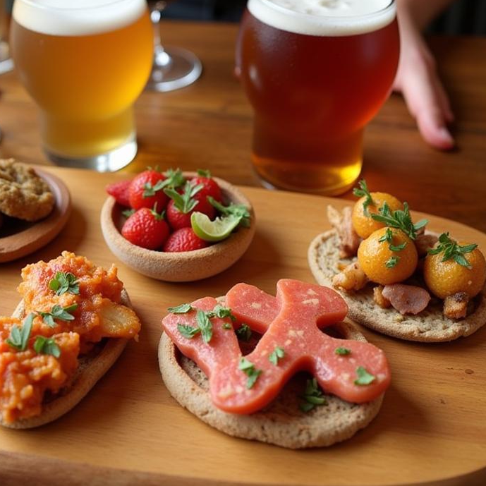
Q1. How far off is the small wooden bowl @ (180, 259) from whoever took this picture? No need to be exact.
A1. 60 cm

Q2. Does the flatbread slice @ (276, 414) appear closer to the camera than the wooden bowl with berries @ (176, 223) in this picture?
A2. Yes

Q3. In this picture, how far from the camera is the point at (126, 342)? No need to be exact.
A3. 57 cm

Q4. Please report the distance between the lens and the tall beer glass @ (315, 72). No need to be exact.
A4. 65 cm

Q5. Distance between the point at (142, 123) and the small wooden bowl @ (180, 259) please
No need to be exact.
A5. 20 cm

Q6. If you measured from the camera, would the point at (185, 325) or the point at (70, 104) be closer?
A6. The point at (185, 325)

Q7. distance camera the point at (142, 123)
No need to be exact.
A7. 77 cm

